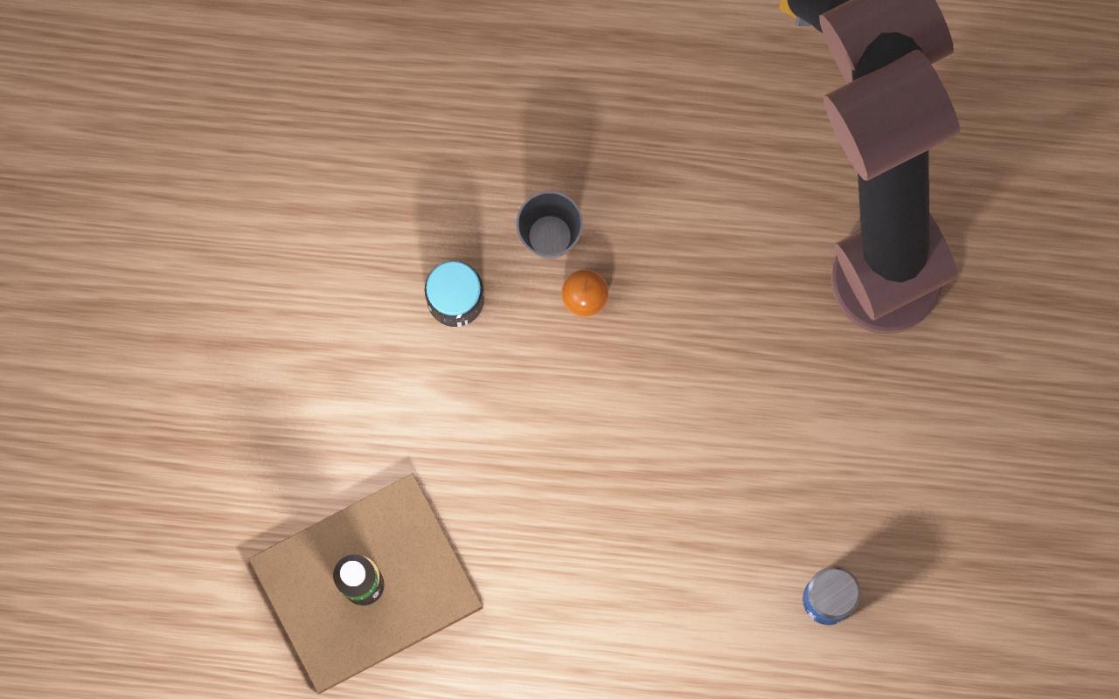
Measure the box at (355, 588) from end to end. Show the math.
Real span: about 23.5 cm
Edges: (283, 626), (447, 540)
Span in pixels = sqrt((447 - 283)^2 + (626 - 540)^2) = 185 px
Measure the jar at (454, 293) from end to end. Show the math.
Real span: about 8.4 cm
Edges: (454, 261), (454, 326)
Span in pixels = 326 - 261 = 65 px
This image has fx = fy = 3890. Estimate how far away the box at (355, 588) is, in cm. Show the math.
Distance = focal length * real span / span in pixels = 3890 * 23.5 / 185 = 494.1 cm
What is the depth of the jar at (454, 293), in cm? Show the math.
Distance = focal length * real span / span in pixels = 3890 * 8.4 / 65 = 502.7 cm
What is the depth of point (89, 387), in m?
5.009
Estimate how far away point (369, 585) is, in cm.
472.8
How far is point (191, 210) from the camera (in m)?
5.040
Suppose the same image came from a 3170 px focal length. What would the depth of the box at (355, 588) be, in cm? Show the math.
Distance = focal length * real span / span in pixels = 3170 * 23.5 / 185 = 402.7 cm
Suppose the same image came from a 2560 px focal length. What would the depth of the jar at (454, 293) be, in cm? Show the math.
Distance = focal length * real span / span in pixels = 2560 * 8.4 / 65 = 330.8 cm
